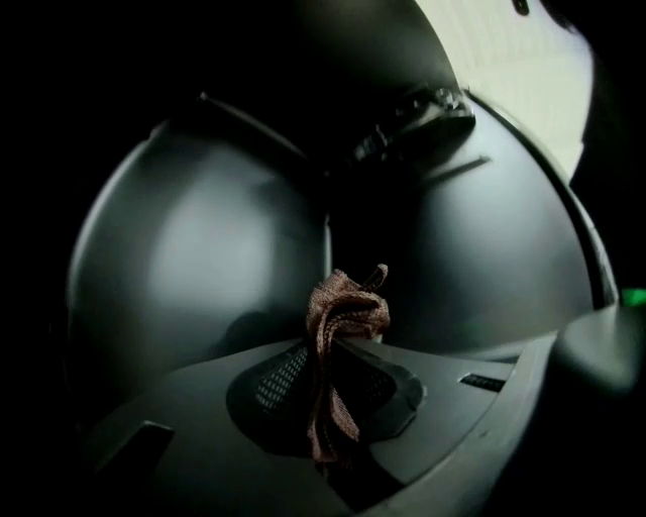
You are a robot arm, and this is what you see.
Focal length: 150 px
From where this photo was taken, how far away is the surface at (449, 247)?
Somewhere near 14.8 centimeters.
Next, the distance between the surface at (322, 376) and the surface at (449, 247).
It's about 18.5 centimeters.
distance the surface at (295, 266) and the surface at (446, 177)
Close to 23.9 centimeters.
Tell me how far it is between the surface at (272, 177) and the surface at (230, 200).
That's roughly 7.9 centimeters.
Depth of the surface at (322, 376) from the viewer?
9.8 centimeters, roughly.
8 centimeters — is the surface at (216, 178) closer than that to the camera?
no
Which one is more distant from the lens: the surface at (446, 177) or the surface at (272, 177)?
The surface at (272, 177), I'd say.
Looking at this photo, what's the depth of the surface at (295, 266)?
The camera is 20.4 centimeters from the surface at (295, 266).
